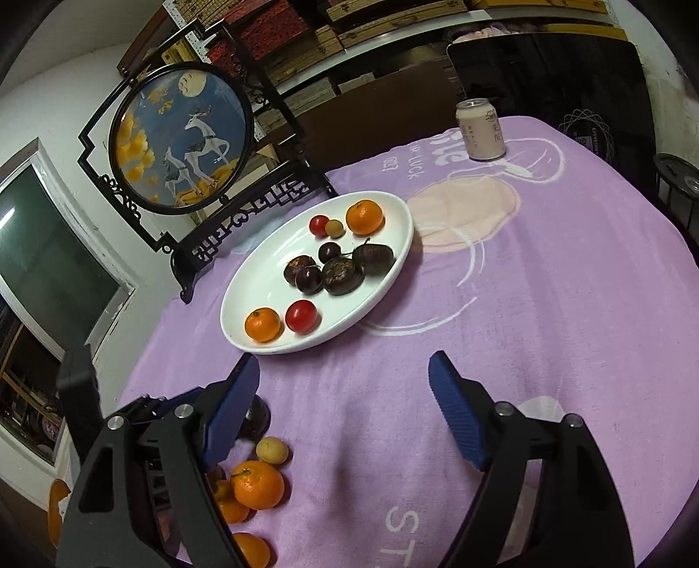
Distance of the spot at [510, 409] from the lens? (Unit: centimeters)

about 6.9 cm

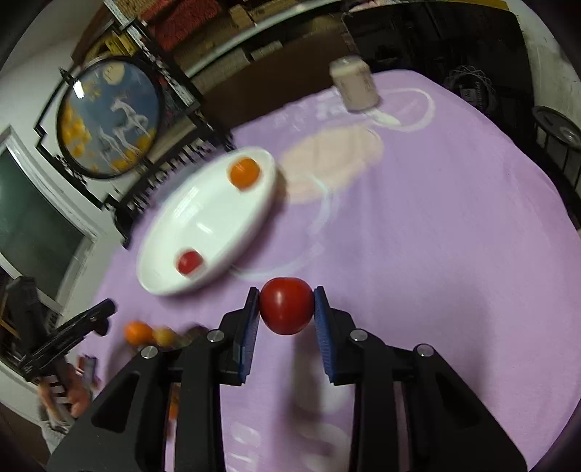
Distance of the spot at [221, 314] from the lens? (Unit: centimeters)

about 20.5 cm

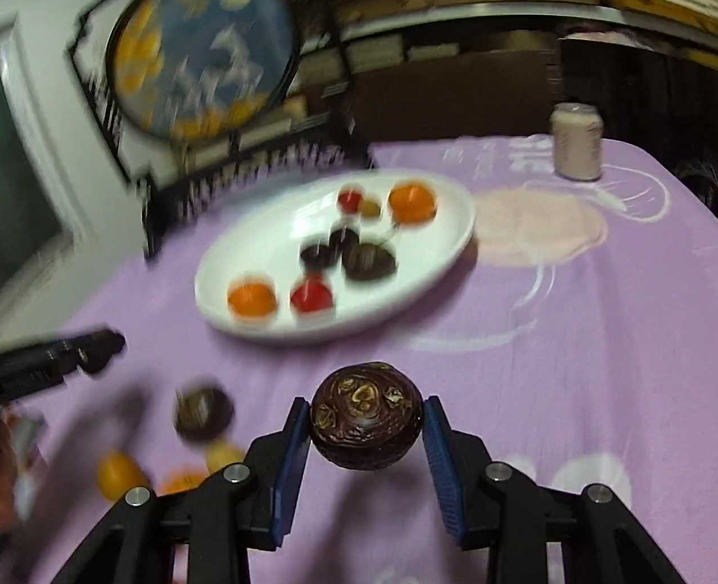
Distance of the spot at [126, 192] from the lens? (Unit: centimeters)

about 119.8 cm

